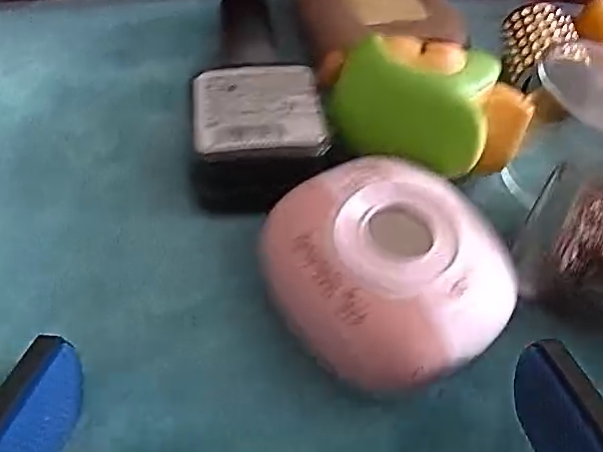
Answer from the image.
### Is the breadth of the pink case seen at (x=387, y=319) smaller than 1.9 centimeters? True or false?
False

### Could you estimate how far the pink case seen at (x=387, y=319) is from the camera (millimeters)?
109 millimeters

